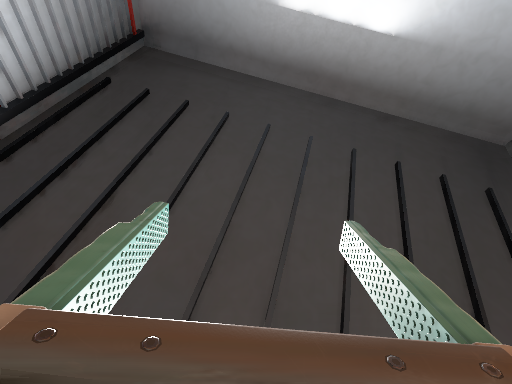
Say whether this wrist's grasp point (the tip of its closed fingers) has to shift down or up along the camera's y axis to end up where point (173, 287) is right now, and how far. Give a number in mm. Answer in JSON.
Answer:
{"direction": "down", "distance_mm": 1346}

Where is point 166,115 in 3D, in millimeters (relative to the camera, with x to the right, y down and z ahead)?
(-2123, -1815, 6590)

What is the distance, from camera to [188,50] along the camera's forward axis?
27.852 feet

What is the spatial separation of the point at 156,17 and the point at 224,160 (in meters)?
5.373

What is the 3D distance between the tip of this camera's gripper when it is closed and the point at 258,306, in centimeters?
411.8

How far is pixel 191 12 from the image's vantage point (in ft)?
25.248

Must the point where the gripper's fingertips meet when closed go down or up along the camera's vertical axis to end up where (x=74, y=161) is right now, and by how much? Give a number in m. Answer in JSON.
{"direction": "up", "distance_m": 0.602}

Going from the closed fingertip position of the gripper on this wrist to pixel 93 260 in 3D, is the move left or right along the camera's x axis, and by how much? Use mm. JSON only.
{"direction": "left", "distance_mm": 67}

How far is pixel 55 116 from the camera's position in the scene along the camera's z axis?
5789 millimetres

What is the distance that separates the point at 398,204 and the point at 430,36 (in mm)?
4247

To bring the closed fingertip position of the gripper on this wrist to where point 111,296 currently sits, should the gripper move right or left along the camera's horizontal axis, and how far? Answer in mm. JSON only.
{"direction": "left", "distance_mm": 63}

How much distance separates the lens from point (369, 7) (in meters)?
6.563

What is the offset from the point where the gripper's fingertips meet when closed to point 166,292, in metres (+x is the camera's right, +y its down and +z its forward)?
(-1.266, 1.396, 3.725)

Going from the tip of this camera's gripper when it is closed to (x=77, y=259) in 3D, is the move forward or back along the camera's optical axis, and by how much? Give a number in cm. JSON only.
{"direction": "back", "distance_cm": 9.2}

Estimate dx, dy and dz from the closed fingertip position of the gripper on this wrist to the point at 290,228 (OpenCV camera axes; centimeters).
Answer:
(59.5, 60.3, 458.3)

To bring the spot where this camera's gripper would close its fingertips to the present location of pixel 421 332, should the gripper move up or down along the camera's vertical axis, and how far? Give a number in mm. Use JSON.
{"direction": "down", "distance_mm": 30}

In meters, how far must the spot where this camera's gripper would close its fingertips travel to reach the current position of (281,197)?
5.245

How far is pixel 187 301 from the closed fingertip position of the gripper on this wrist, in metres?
4.098

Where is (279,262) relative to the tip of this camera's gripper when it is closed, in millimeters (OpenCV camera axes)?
(368, 1078, 4143)

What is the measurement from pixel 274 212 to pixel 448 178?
452.9 centimetres
